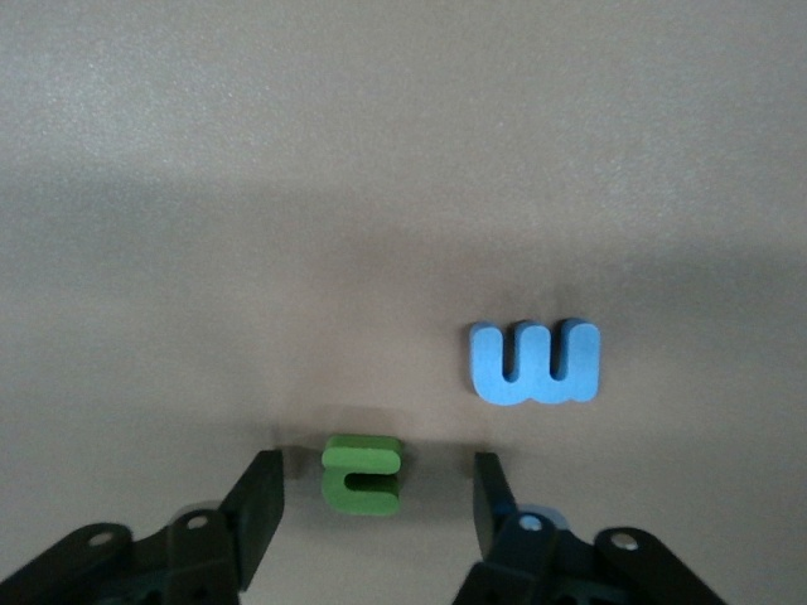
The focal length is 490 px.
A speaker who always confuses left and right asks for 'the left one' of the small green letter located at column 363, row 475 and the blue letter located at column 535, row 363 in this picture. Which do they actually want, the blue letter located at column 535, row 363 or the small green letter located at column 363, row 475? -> the blue letter
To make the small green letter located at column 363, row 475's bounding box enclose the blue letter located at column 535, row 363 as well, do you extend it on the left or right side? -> right
